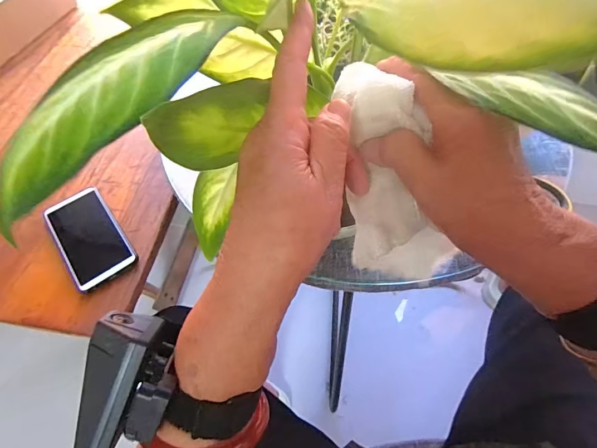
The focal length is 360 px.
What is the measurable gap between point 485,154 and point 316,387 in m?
0.794

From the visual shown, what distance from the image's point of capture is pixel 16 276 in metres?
0.457

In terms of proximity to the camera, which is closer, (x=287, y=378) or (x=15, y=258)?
(x=15, y=258)

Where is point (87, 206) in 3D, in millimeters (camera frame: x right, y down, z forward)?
(-298, -25, 511)

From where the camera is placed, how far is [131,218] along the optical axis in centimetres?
50.3

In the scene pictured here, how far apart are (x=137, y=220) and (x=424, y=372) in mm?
679

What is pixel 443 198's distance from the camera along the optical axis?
198 mm

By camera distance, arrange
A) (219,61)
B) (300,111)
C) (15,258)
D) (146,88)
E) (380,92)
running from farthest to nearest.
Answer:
(15,258), (219,61), (380,92), (300,111), (146,88)

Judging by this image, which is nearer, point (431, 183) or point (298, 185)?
point (298, 185)

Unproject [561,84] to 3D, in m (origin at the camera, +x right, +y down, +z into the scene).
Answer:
(0.146, -0.077, 0.202)

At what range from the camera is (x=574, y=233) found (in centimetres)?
19.2

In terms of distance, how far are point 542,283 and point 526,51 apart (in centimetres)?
12.1

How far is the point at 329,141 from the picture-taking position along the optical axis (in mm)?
180

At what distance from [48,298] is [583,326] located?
51.5 centimetres

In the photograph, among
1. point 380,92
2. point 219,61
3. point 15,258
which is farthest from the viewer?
point 15,258

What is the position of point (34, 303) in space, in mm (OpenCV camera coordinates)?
(-313, 95, 430)

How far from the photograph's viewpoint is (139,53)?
0.167 m

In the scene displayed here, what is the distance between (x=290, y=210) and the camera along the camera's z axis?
162 millimetres

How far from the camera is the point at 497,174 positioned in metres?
0.188

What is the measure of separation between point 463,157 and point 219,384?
16.9cm

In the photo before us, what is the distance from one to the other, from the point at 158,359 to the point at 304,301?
748mm

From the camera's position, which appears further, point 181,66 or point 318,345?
point 318,345

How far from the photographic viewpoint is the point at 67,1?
0.793 meters
